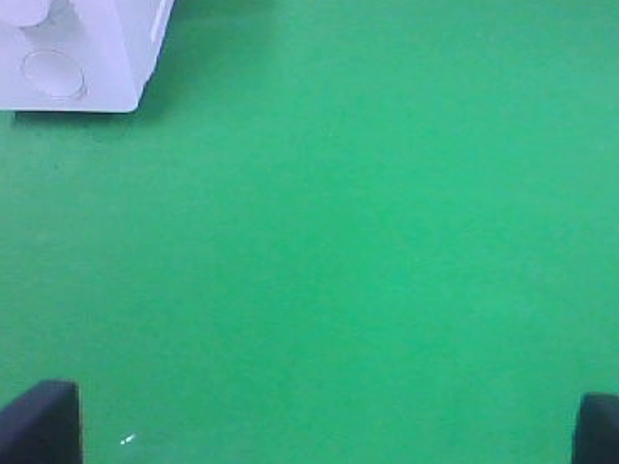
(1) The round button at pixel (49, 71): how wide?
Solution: About 3.6 cm
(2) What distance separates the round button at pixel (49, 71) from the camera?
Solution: About 50.7 cm
